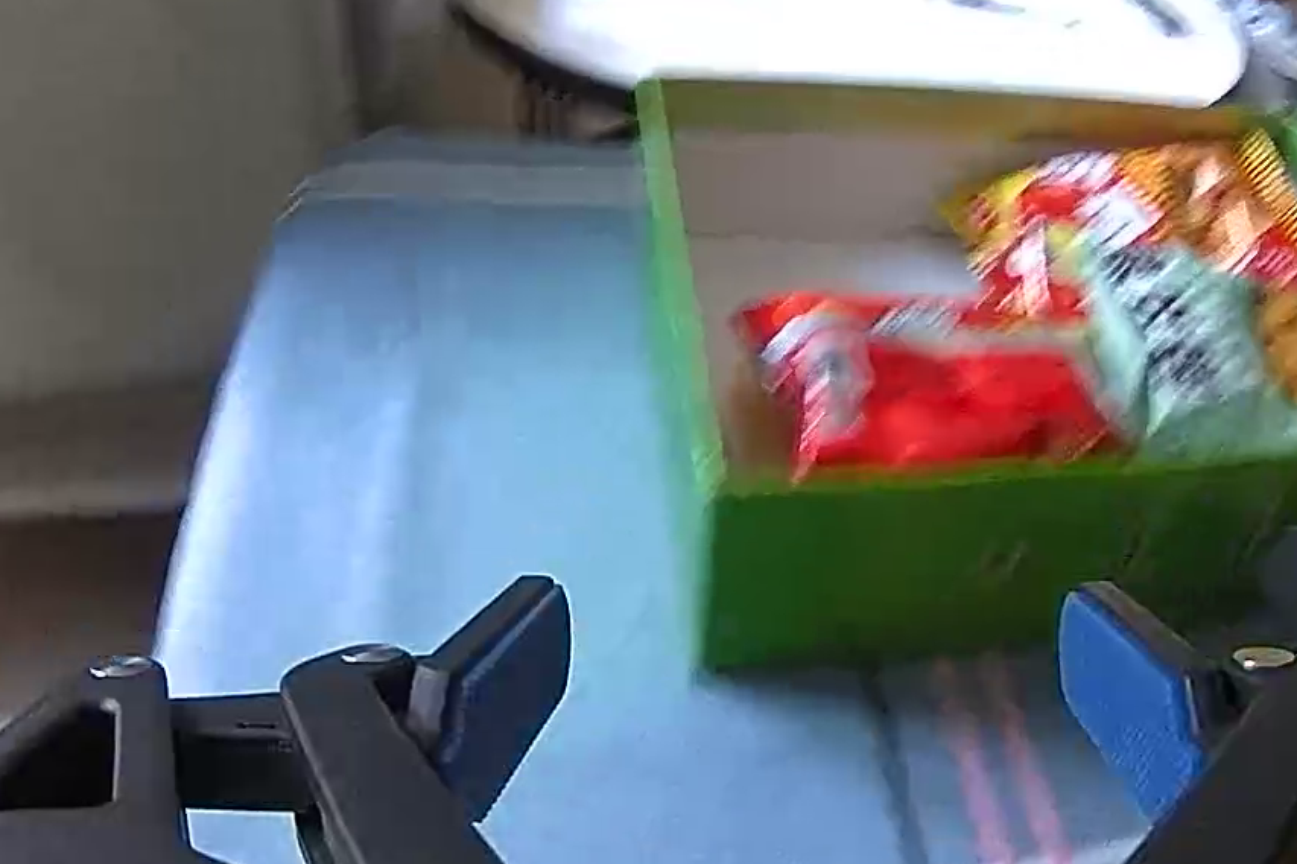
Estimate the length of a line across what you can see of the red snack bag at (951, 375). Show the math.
True span ~ 8.7 cm
Edge pixels: (767, 385), (1083, 369)
Span in pixels = sqrt((1083 - 767)**2 + (385 - 369)**2) = 316 px
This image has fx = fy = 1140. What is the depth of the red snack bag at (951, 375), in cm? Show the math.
Distance from the camera = focal length * true span / span in pixels = 1140 * 8.7 / 316 = 31.4 cm
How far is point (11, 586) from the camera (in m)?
0.813
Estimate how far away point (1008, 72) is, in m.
0.852
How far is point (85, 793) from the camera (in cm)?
7.3
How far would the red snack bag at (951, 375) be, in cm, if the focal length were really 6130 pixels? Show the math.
Distance from the camera = focal length * true span / span in pixels = 6130 * 8.7 / 316 = 168.8 cm
